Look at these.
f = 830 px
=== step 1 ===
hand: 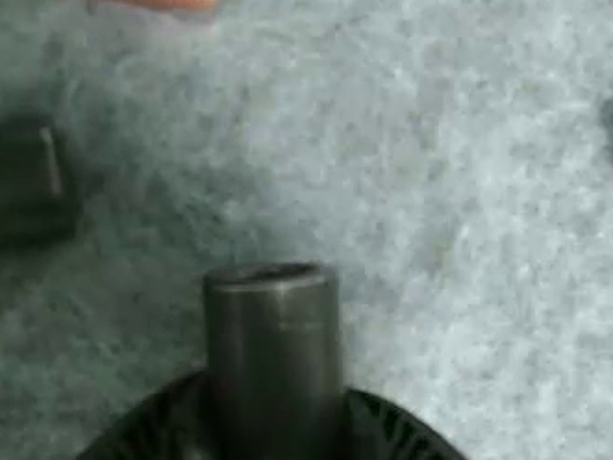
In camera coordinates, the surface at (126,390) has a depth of 12.6 cm.
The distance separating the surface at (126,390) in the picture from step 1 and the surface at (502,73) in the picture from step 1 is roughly 8.1 cm.
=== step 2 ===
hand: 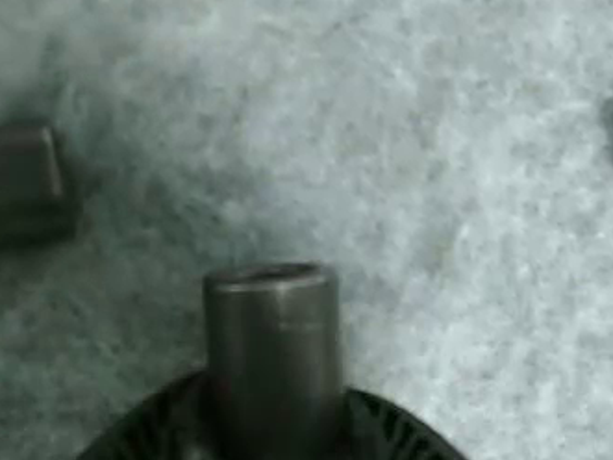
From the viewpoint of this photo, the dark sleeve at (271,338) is 10.4 cm away.
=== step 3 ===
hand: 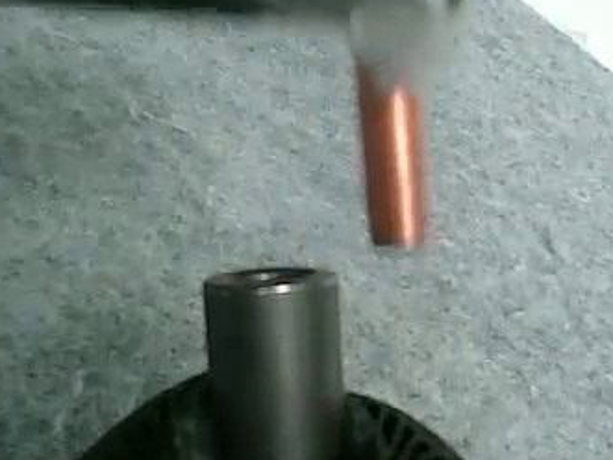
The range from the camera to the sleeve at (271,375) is 10.1 cm.
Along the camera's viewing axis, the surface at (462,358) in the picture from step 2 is 13.5 cm out.
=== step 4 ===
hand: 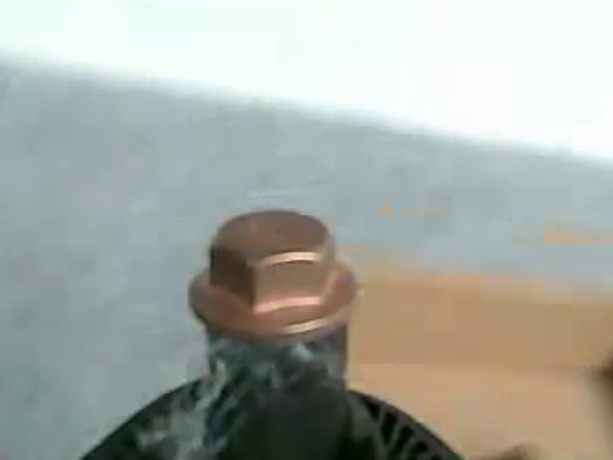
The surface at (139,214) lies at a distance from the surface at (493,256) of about 16.4 cm.
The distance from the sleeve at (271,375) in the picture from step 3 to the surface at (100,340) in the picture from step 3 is 13.4 cm.
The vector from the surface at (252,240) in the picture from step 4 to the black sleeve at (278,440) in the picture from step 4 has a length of 2.5 cm.
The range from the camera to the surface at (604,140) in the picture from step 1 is 14.5 cm.
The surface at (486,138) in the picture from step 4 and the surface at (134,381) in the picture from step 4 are 28.8 cm apart.
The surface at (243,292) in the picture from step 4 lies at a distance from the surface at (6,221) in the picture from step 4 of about 25.6 cm.
